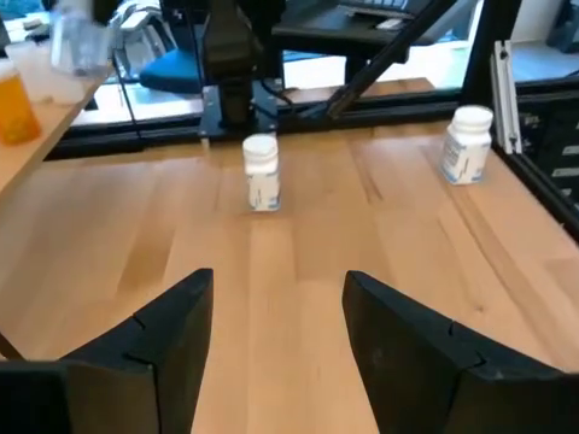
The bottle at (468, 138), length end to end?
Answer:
9.2 cm.
